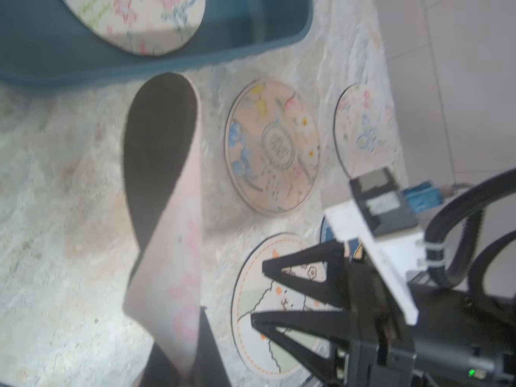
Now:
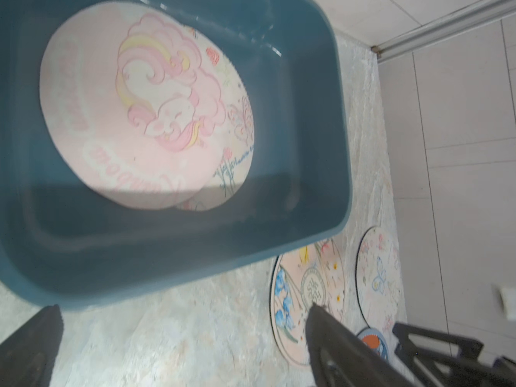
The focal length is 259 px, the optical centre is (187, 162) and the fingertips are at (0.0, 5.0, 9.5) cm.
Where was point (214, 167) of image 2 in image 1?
[164, 9]
